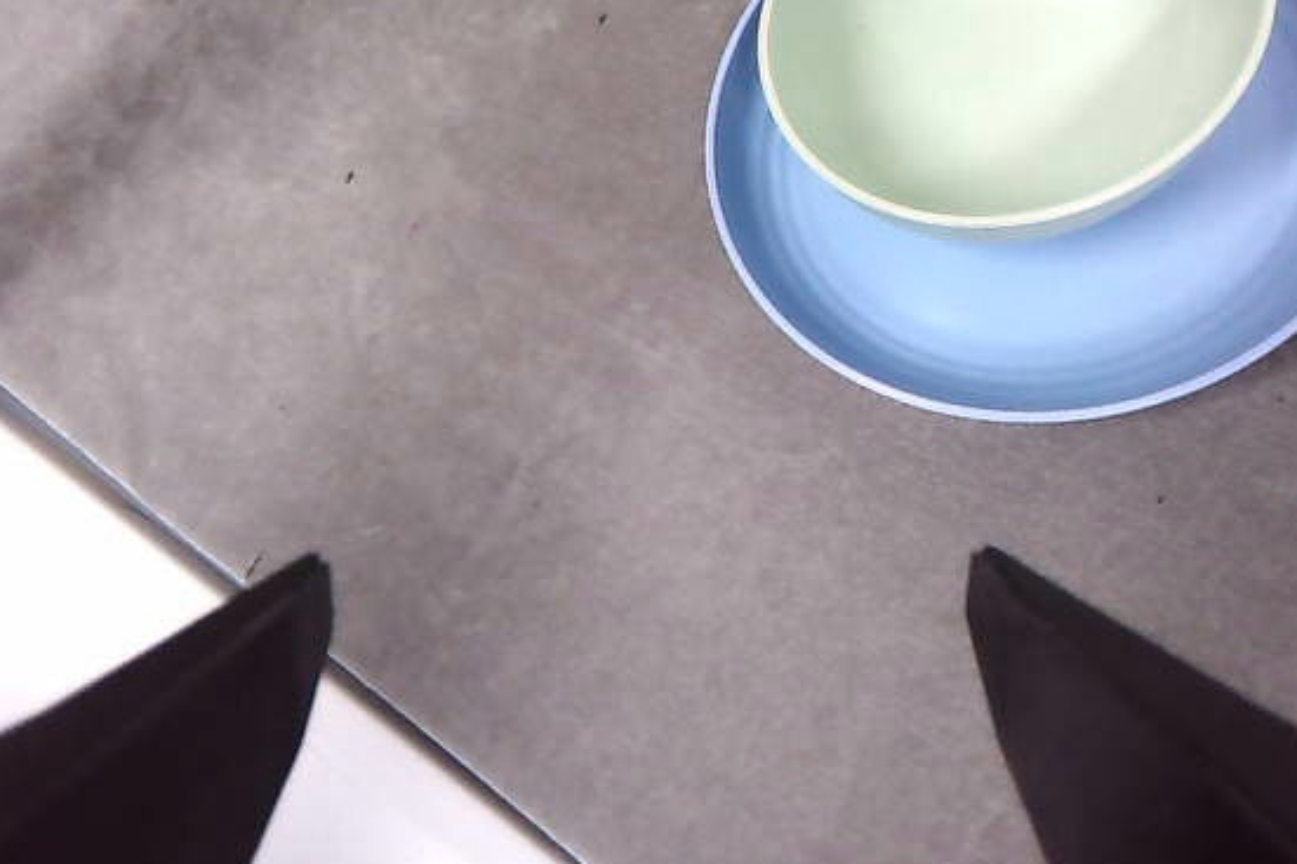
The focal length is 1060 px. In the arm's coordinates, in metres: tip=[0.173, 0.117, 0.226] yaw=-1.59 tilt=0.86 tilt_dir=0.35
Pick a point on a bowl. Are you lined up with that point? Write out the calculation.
Bowl: pixel (1020, 10)
Spot straight below the gripper: (929, 715)
Offset right in the image ≈ 0.054 m
Offset up in the image ≈ 0.217 m
Image right, in the arm's axes = (cos(yaw), sin(yaw)) = (cos(-1.59), sin(-1.59)) = (-0.019, -1.000)
Image up, in the arm's axes = (-sin(yaw), cos(yaw)) = (1.000, -0.019)
Move = offset right · image right + offset up · image up = 0.054 · (-0.019, -1.000) + 0.217 · (1.000, -0.019) = (0.216, -0.058) m
Goal = tip + move = (0.173, 0.117) + (0.216, -0.058) = (0.389, 0.059) m
Distance to move = √(0.216² + (-0.058)²) = 0.224 m
Lined up (within 0.02 m)? 0.224 ≥ 0.02, so no
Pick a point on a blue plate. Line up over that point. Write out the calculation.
Blue plate: pixel (1114, 316)
Spot straight below the gripper: (929, 715)
Offset right in the image ≈ 0.066 m
Offset up in the image ≈ 0.110 m
Image right, in the arm's axes = (cos(yaw), sin(yaw)) = (cos(-1.59), sin(-1.59)) = (-0.019, -1.000)
Image up, in the arm's axes = (-sin(yaw), cos(yaw)) = (1.000, -0.019)
Move = offset right · image right + offset up · image up = 0.066 · (-0.019, -1.000) + 0.110 · (1.000, -0.019) = (0.109, -0.068) m
Goal = tip + move = (0.173, 0.117) + (0.109, -0.068) = (0.282, 0.049) m
Distance to move = √(0.109² + (-0.068)²) = 0.128 m
Already lined up (within 0.02 m)? 0.128 ≥ 0.02, so no
